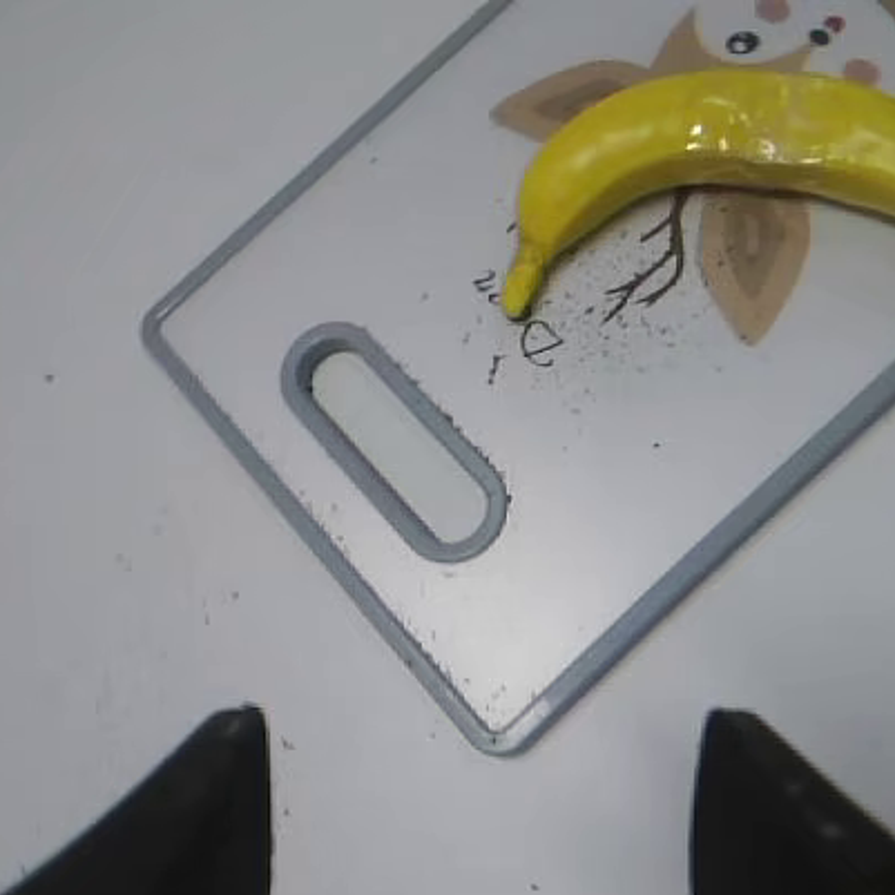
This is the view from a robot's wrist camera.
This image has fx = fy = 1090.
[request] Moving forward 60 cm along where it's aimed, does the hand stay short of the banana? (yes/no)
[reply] No.
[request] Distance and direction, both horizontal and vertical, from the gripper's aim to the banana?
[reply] About 11.2 cm to the right and 5.9 cm up.
